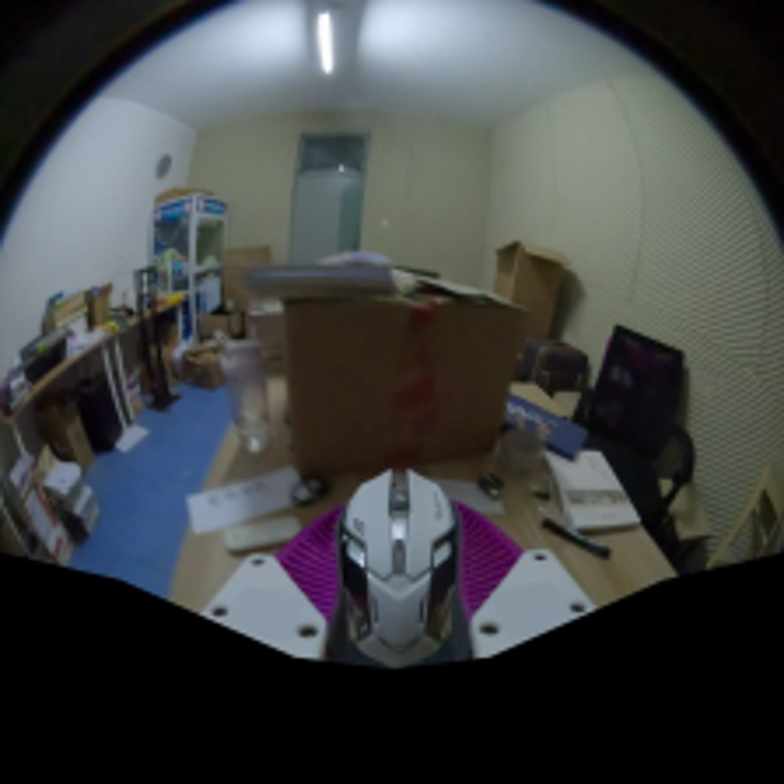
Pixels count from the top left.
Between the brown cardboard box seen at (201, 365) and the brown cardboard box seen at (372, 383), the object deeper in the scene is the brown cardboard box seen at (201, 365).
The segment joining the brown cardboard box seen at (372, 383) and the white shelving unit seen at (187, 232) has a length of 3.259 metres.
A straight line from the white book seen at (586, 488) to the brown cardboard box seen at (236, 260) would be 3.373 metres long.
